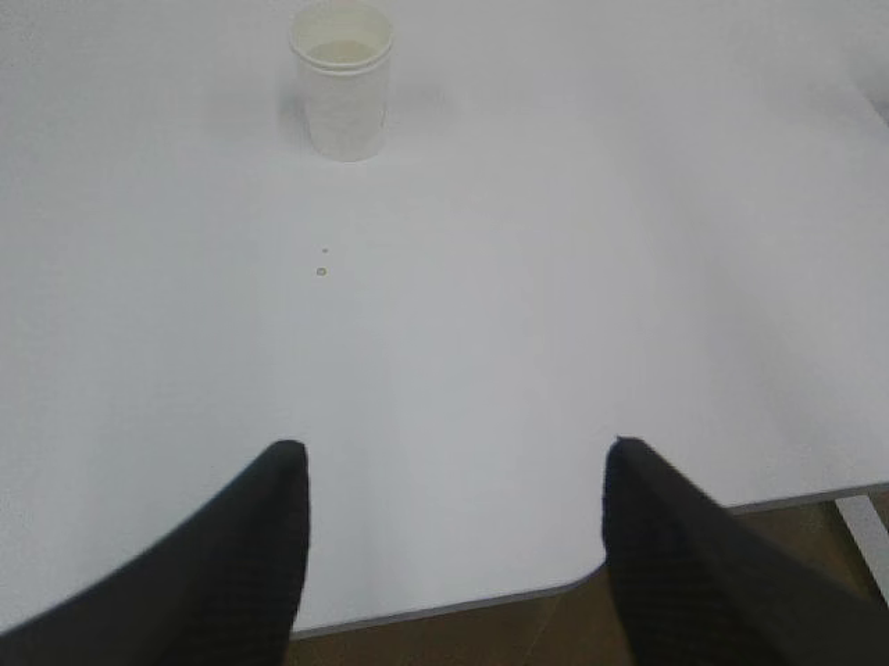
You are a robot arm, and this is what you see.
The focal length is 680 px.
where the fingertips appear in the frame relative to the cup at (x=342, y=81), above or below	Below
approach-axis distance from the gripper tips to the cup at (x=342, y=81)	355 millimetres
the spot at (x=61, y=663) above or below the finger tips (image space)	Below
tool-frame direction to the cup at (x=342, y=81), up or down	Up
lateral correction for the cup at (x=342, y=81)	Left
